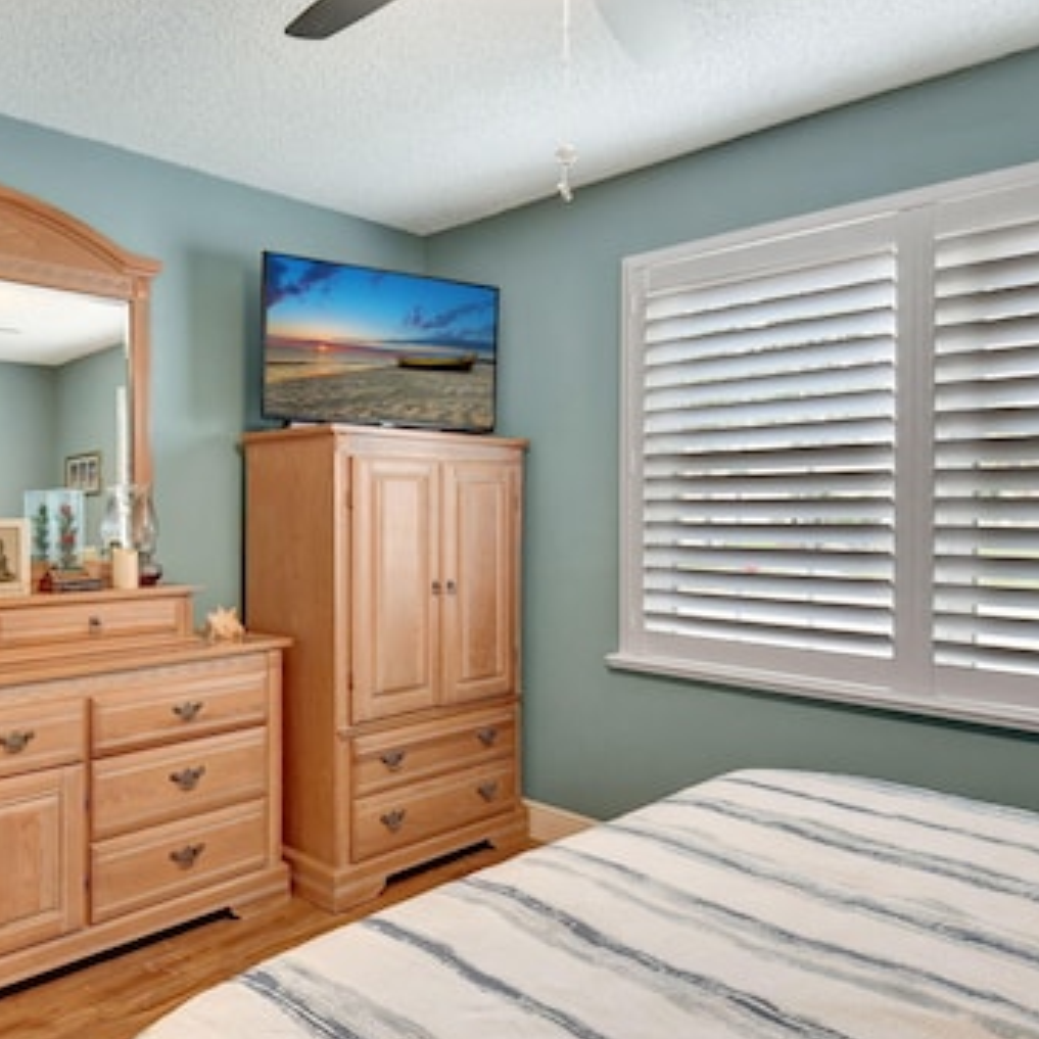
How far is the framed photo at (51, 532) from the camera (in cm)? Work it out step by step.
Opposite edges: (57, 487), (57, 568)
Real span ≈ 26.0 cm
Span in the image = 568 − 487 = 81 px
Focal length ≈ 900 px
Distance from the camera = focal length × real span / span in the image = 900 × 26.0 / 81 = 288.9 cm
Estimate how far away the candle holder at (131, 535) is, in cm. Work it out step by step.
Opposite edges: (125, 483), (134, 586)
Real span ≈ 34.7 cm
Span in the image = √((134 − 125)² + (586 − 483)²) = 103 px
Distance from the camera = focal length × real span / span in the image = 900 × 34.7 / 103 = 303.2 cm
